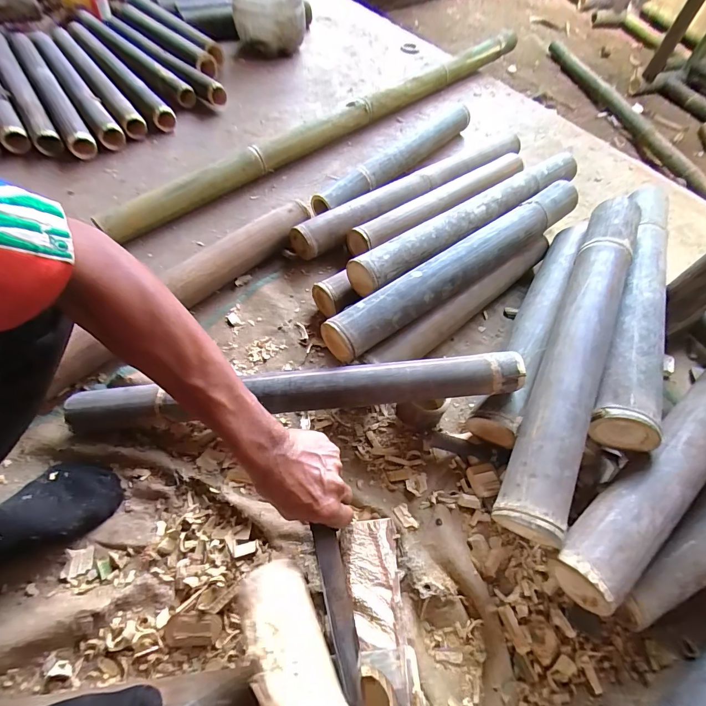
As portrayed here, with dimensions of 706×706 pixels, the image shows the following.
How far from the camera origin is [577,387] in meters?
0.477

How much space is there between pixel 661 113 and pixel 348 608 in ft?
7.473

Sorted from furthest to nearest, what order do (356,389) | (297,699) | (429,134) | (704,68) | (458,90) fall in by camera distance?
(704,68) → (458,90) → (429,134) → (356,389) → (297,699)

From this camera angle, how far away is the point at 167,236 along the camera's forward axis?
2.543 ft

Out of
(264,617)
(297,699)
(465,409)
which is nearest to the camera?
(297,699)

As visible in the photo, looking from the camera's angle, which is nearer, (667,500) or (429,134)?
(667,500)

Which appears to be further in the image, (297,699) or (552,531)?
(552,531)

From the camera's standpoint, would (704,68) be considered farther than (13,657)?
Yes

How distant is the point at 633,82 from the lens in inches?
64.81

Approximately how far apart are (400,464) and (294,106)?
109.0 centimetres

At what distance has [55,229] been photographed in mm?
252

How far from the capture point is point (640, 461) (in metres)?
0.470

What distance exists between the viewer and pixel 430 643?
1.463 feet

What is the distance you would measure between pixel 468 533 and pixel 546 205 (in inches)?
24.54

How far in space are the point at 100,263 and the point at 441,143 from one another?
998 mm

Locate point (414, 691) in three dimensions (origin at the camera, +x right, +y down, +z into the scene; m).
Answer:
(0.057, 0.316, 0.332)

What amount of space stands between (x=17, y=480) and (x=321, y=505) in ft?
1.578

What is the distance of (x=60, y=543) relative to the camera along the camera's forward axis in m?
0.461

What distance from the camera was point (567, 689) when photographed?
0.426 metres

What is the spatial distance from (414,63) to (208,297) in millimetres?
1290

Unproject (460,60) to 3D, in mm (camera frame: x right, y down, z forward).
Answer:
(353, -958, 1166)

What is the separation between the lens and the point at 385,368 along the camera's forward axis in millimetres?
514

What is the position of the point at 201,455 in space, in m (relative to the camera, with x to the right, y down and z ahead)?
(-0.230, 0.156, 0.541)
